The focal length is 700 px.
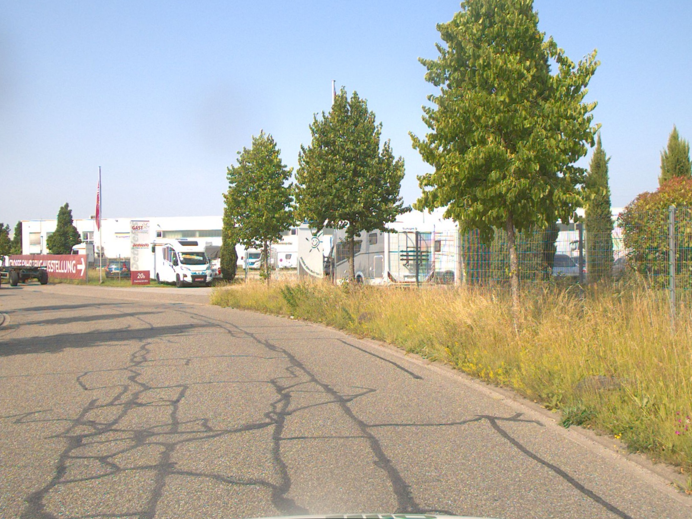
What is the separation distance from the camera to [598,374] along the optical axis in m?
6.82

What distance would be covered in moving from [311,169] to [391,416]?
36.6 ft

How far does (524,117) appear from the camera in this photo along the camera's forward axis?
9853 mm

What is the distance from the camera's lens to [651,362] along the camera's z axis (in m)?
6.31

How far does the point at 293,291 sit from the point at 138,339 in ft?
20.9

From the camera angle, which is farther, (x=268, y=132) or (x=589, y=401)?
(x=268, y=132)

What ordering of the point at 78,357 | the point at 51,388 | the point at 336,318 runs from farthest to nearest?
the point at 336,318
the point at 78,357
the point at 51,388

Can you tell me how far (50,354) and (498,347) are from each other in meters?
7.27

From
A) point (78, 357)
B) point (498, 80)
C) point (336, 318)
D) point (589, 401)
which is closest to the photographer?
point (589, 401)

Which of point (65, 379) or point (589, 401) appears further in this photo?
point (65, 379)

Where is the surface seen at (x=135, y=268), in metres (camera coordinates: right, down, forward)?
(-13.42, 0.55, 44.44)

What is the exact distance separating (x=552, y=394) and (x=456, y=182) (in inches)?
163

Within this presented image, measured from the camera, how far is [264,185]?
79.9 ft

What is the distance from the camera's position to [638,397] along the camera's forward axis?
604 cm

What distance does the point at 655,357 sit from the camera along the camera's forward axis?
6726 mm

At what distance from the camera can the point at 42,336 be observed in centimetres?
1430

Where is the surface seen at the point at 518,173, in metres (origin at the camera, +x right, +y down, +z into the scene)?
(2.44, -1.16, 9.87)

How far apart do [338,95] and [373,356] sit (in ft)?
29.4

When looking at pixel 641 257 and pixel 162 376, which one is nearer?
pixel 162 376

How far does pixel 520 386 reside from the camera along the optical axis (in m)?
7.80

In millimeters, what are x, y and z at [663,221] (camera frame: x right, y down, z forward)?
(5184, -588, 11412)

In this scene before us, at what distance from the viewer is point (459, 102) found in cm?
994

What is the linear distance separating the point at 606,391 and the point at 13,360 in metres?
8.89
